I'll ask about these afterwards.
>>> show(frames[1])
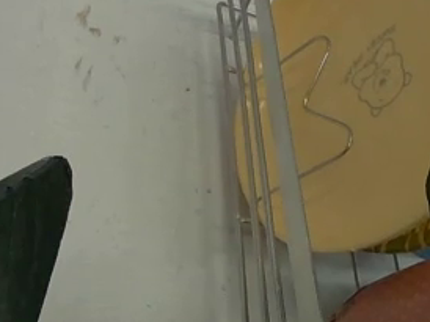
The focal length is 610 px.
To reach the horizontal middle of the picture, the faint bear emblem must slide left.
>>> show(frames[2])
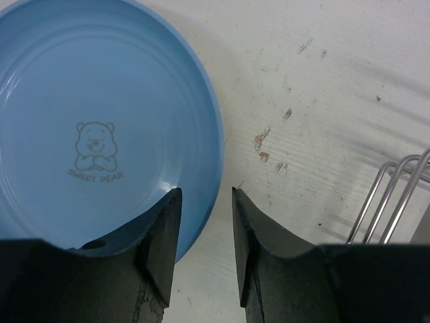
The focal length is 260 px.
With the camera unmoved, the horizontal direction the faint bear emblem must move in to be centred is right.
